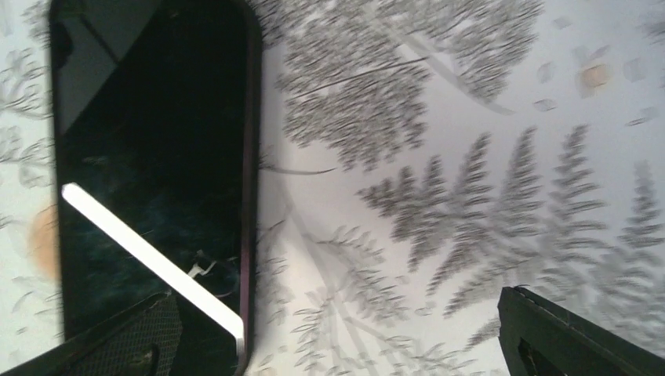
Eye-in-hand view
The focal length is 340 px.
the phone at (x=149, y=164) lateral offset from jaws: 0.08 metres left
